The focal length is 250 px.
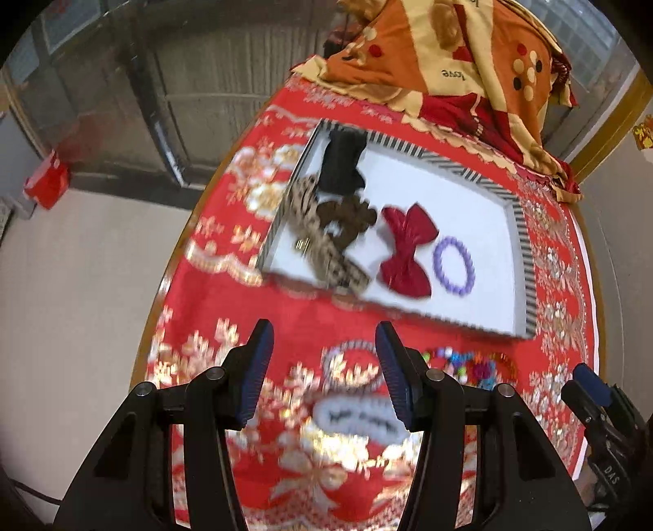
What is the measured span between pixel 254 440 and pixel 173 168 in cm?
133.5

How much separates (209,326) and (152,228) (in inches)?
48.41

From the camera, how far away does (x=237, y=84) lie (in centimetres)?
66.7

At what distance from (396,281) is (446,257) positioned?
0.087 m

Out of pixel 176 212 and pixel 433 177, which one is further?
pixel 176 212

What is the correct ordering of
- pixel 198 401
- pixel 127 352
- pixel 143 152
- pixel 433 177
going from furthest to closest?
1. pixel 143 152
2. pixel 127 352
3. pixel 433 177
4. pixel 198 401

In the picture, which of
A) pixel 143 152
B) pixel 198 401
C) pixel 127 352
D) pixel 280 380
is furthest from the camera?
pixel 143 152

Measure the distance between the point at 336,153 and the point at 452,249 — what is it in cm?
18.2

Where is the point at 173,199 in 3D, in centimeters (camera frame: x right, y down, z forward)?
(-83.3, -37.7, 118.5)

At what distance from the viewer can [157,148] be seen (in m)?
0.908

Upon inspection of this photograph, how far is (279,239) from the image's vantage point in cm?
25.8

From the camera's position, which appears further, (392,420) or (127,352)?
(127,352)

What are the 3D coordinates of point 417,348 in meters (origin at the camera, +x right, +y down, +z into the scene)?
(0.096, 0.083, 0.236)

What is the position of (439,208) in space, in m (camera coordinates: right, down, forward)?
(0.156, -0.079, 0.306)

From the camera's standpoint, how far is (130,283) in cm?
99.1

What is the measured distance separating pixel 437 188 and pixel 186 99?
98.2 cm

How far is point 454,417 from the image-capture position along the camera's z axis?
5.5 cm

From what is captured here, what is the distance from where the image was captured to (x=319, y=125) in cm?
29.5

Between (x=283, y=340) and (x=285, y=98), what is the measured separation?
0.379 meters

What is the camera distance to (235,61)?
0.580 meters

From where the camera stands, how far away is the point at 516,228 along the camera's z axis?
298 millimetres

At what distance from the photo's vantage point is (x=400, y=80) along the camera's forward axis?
38.3cm

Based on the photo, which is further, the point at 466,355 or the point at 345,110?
the point at 345,110
